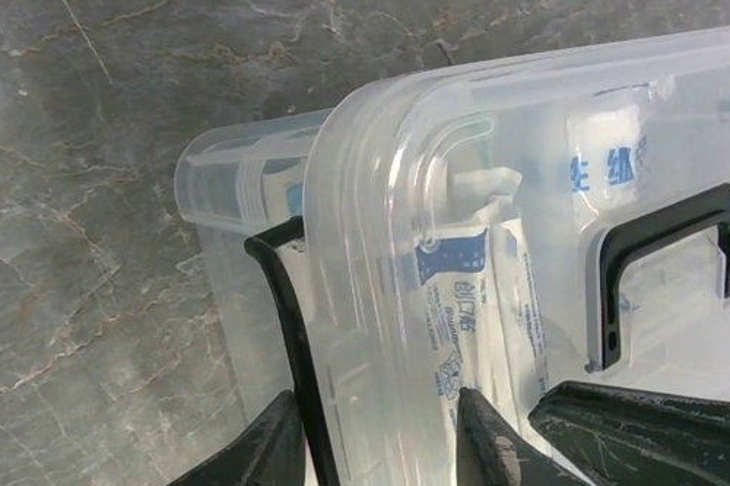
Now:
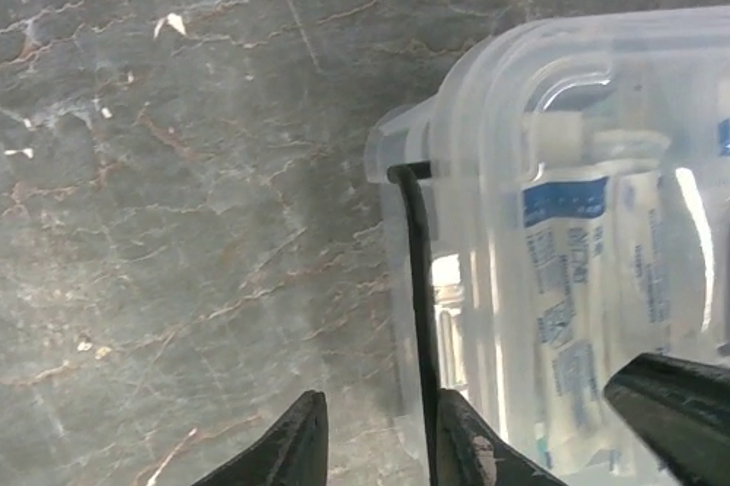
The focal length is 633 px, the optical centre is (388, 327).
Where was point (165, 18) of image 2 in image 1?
out of view
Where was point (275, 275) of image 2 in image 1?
[90, 324]
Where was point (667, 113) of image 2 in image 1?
[532, 154]
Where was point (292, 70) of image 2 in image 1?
[78, 83]
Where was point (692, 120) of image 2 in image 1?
[551, 159]
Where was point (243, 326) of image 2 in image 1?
[57, 389]
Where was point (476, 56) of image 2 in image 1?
[357, 109]
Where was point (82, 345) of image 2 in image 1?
out of view
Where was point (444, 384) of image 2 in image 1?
moved
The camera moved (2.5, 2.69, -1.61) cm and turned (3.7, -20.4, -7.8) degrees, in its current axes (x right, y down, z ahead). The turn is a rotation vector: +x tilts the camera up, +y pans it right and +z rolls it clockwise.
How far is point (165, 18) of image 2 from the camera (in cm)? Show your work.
Same point in image 1: out of view, so can't triangulate
Depth by eye: about 23.1 cm
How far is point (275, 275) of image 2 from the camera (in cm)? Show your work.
Same point in image 1: (90, 324)
Lens distortion: small
With the camera's turn undone = (90, 324) rotated by (-3.7, 20.4, 7.8) degrees = (334, 341)
Shift in y = 341 - 275 = 66 px
Pixels from centre = 341 - 327 = 14 px
Depth = (focal length * move down - pixels from centre * move ahead) / shift = (633 * 2.69 - 14 * (-1.61)) / 66 = (1702.77 - (-22.54)) / 66 = 1725.31 / 66 = 26.1 cm
